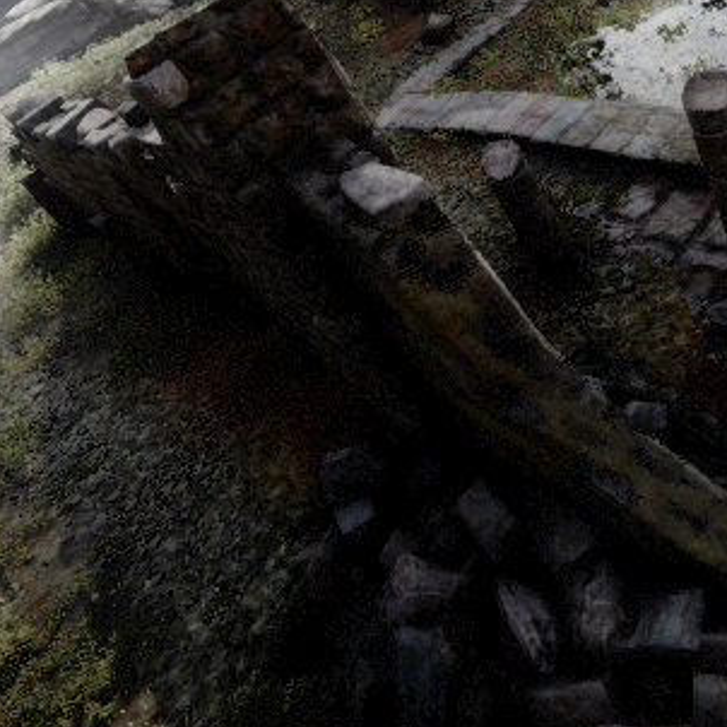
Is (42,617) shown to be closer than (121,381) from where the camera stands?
Yes

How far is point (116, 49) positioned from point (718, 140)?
24247 mm

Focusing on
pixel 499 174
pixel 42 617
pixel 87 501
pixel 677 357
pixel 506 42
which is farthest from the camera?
pixel 506 42

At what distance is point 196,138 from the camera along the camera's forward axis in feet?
18.7

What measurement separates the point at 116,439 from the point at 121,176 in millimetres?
4394

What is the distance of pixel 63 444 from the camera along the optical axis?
1358 cm

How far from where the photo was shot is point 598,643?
6.19 m

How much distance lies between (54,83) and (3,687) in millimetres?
20430

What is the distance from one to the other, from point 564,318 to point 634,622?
4.65 m

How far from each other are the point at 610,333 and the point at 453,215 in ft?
14.6

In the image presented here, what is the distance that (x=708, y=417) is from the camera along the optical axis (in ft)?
25.8

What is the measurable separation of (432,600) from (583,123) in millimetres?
8397

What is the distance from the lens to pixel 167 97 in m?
5.48

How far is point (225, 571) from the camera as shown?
32.7 feet

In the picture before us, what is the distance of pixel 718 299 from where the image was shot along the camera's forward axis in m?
8.82

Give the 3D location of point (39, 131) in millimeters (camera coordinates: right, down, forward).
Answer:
(-4676, -3510, 11873)

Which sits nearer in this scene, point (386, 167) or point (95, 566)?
point (386, 167)

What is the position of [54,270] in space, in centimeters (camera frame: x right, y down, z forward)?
(-680, -229, 1875)

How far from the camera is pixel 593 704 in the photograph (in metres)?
5.97

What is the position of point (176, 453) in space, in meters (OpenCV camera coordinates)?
(-2.52, 1.14, 12.00)

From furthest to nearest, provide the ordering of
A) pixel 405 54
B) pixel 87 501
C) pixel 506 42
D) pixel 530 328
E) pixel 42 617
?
pixel 405 54, pixel 506 42, pixel 87 501, pixel 42 617, pixel 530 328

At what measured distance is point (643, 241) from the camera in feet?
33.3

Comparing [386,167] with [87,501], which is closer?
[386,167]
